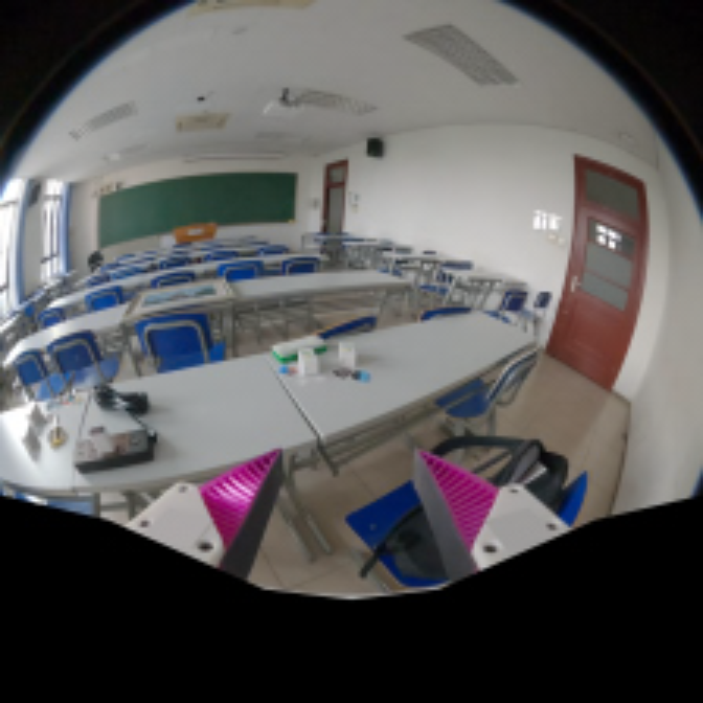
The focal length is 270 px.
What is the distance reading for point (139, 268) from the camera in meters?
2.156

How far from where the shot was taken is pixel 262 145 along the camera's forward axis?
4889 millimetres

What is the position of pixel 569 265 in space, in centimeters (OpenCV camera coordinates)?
(287.8, -112.7, 261.4)

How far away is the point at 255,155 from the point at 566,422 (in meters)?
8.081

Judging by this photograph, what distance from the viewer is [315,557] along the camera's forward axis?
0.905m

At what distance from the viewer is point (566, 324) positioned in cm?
291.0

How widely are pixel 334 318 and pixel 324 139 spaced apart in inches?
179.00

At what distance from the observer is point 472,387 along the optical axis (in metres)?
1.183

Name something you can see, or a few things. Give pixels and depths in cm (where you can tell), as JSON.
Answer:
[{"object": "dark clutter", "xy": [120, 444]}, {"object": "bench", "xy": [378, 384], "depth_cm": 73.3}]

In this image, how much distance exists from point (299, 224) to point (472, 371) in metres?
7.531

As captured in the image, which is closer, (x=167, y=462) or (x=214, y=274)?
(x=167, y=462)

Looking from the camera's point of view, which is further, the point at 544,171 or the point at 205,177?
the point at 205,177

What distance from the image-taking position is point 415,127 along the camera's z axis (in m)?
3.504

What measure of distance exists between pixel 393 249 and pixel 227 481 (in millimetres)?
4960

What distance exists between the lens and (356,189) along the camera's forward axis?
5.485 meters

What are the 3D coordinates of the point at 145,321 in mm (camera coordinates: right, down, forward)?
(-894, -125, 937)

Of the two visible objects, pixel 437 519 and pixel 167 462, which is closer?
pixel 437 519

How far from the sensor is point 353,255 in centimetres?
524.8
